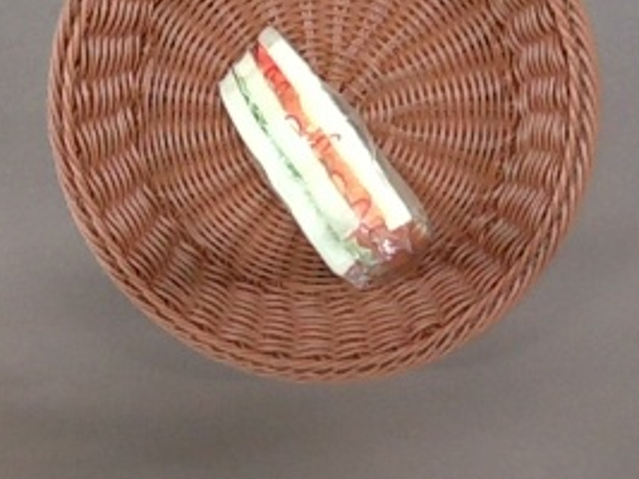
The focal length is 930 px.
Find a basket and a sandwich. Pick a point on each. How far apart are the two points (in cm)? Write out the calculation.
Basket: pixel (166, 245), depth ~ 55.0 cm
Sandwich: pixel (324, 159), depth ~ 45.8 cm
Offset in the image plane ~ 9.9 cm
Depth offset = 55.0 - 45.8 = 9.2 cm
Distance = sqrt(offset in the image plane**2 + depth offset**2) = sqrt(9.9**2 + 9.2**2) = 13.5 cm
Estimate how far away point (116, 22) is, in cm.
49.7
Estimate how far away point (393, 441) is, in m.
0.619
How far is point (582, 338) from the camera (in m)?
0.591
